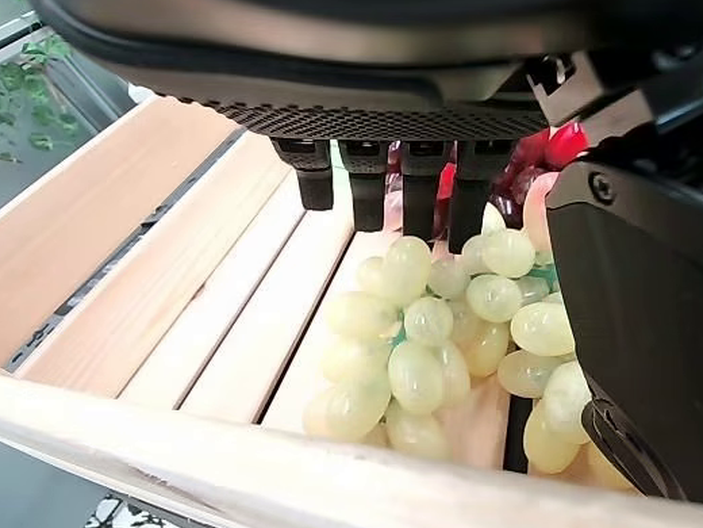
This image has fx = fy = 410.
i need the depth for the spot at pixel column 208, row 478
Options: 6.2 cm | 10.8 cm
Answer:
10.8 cm
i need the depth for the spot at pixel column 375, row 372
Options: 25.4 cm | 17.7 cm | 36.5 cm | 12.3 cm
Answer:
17.7 cm
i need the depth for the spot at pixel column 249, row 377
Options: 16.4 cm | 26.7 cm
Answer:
26.7 cm
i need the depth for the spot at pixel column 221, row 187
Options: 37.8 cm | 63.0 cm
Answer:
37.8 cm
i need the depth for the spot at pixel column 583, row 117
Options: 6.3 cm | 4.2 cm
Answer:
6.3 cm
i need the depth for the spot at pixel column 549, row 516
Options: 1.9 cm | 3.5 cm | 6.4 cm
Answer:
6.4 cm
